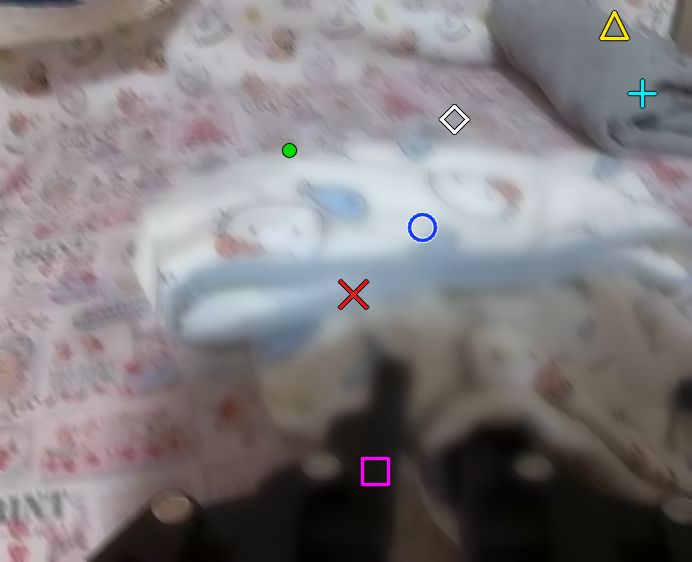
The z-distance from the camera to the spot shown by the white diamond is three hundred ninety-six millimetres.
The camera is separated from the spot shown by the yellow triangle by three hundred seventy-one millimetres.
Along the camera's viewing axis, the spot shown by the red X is two hundred four millimetres out.
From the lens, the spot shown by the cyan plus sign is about three hundred eighteen millimetres away.
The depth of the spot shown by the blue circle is two hundred twenty millimetres.
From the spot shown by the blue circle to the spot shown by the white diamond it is two hundred seventeen millimetres.
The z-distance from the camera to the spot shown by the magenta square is eighty-nine millimetres.
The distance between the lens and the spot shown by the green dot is three hundred forty-seven millimetres.
